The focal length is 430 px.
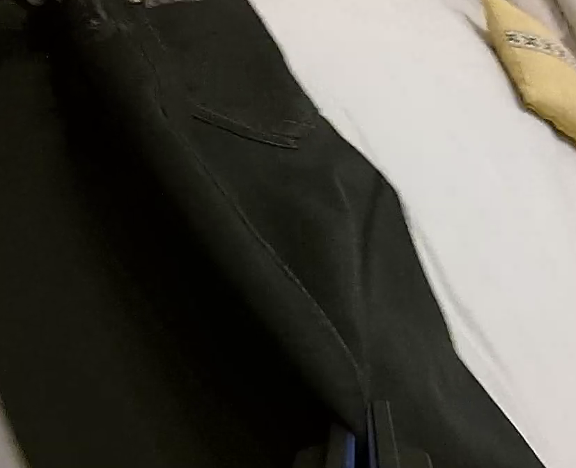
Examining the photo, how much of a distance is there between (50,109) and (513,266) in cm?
43.9

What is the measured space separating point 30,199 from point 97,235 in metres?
0.044

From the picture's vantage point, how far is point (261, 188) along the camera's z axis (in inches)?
9.79

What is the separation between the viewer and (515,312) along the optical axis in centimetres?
36.6

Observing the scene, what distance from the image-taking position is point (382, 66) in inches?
18.85

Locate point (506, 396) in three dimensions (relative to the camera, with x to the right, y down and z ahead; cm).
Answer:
(17.9, 13.1, 29.9)

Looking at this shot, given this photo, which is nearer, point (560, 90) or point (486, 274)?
point (486, 274)

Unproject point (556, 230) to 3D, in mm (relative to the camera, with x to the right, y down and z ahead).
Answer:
(393, -16, 543)

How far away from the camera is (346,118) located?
1.233 ft

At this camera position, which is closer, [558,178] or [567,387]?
[567,387]

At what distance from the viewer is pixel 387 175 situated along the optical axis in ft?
1.186

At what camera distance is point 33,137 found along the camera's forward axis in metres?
0.202

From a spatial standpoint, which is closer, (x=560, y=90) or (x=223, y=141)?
(x=223, y=141)

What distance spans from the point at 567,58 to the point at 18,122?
122.3 centimetres

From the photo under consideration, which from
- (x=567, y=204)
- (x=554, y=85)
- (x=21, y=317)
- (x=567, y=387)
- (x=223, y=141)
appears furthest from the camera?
(x=554, y=85)

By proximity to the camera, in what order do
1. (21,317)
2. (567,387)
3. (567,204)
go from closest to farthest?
(21,317)
(567,387)
(567,204)

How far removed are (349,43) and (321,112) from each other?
0.178 m

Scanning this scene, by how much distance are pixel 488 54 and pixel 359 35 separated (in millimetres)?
564

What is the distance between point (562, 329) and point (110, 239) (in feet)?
1.527

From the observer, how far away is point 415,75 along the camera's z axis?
0.524 meters

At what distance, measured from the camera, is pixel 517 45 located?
0.891 metres

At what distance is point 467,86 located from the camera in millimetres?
636

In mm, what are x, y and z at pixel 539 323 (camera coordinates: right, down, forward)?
(261, 88, 383)
